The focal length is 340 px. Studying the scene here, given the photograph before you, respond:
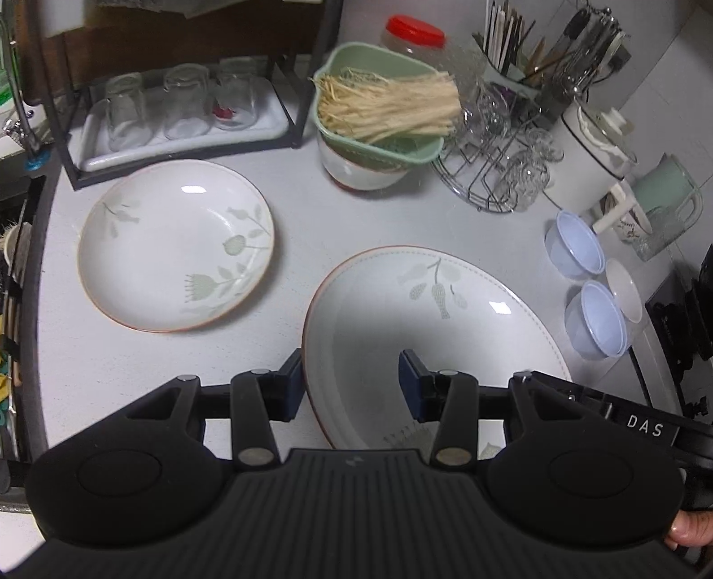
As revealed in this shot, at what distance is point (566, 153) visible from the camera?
0.469m

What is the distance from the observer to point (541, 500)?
44mm

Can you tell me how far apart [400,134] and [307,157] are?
13.0cm

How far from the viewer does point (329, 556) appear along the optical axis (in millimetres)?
37

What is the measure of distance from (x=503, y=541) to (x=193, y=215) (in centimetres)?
34.2

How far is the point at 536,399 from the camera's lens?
8.6 cm

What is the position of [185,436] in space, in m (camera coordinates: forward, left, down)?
(0.062, 0.037, 0.033)

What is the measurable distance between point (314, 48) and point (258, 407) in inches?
13.19

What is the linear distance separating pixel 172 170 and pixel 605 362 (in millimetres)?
614

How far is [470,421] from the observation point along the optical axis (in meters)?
0.075

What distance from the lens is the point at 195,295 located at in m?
0.269

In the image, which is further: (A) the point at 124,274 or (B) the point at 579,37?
(B) the point at 579,37

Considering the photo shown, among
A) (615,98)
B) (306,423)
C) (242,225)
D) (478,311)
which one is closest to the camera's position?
(478,311)

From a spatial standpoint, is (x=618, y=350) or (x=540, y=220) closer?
(x=618, y=350)

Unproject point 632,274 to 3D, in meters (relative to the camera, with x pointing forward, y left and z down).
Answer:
(0.553, -0.602, -0.028)

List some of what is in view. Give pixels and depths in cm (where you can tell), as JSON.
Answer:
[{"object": "white leaf-patterned plate", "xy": [428, 329]}, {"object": "wire glass stand", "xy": [496, 168]}, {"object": "kettle", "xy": [594, 150], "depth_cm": 42.1}]

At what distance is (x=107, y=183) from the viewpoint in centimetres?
28.7

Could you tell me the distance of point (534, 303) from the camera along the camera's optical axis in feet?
1.300
